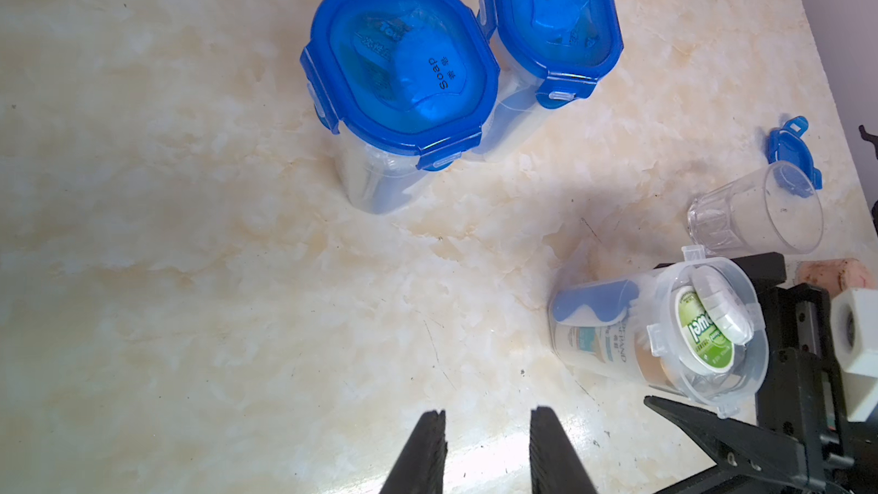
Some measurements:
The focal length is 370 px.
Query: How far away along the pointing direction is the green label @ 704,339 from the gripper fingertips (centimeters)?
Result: 9.0 centimeters
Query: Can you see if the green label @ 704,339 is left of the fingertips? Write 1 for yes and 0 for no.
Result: 0
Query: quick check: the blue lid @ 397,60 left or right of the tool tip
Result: Left
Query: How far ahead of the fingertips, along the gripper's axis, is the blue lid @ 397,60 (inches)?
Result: 4.5 inches
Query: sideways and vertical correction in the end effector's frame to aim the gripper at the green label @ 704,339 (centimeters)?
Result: 12.0 centimeters to the right; 5.5 centimeters down
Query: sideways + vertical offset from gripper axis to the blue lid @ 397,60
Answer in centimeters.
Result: 3.8 centimeters to the left; 7.5 centimeters up
